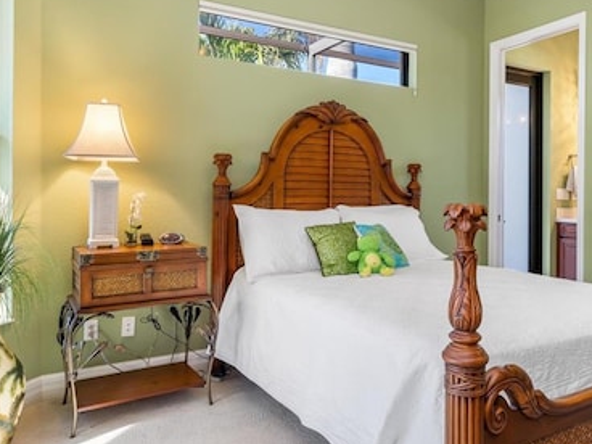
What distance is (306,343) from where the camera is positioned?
2.34 meters

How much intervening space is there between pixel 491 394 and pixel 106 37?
292 centimetres

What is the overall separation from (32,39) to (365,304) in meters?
2.35

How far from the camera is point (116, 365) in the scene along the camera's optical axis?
132 inches

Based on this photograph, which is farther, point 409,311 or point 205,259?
point 205,259

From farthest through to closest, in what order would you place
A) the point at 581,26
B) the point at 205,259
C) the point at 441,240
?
the point at 441,240 → the point at 581,26 → the point at 205,259

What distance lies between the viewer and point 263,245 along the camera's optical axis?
312cm

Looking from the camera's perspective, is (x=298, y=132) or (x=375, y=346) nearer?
(x=375, y=346)

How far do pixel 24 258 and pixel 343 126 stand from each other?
2.21 m

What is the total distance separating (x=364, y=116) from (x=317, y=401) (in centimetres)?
249

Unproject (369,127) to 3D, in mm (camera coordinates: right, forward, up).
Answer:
(585, 3961, 744)

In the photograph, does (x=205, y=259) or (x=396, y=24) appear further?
(x=396, y=24)

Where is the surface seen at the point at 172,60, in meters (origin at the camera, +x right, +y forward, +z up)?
(-0.78, 3.39, 1.05)

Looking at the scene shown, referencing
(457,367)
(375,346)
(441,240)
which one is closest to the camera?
(457,367)

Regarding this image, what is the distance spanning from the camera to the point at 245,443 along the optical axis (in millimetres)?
2520

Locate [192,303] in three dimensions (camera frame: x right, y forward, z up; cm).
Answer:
(-56, 299, -45)

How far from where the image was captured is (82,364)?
128 inches

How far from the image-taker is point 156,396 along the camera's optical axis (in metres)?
3.10

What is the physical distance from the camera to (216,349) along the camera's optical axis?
3.24 meters

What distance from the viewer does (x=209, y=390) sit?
296 centimetres

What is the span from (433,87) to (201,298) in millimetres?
2704

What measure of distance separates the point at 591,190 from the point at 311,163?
84.2 inches

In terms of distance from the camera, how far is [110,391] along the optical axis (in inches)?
114
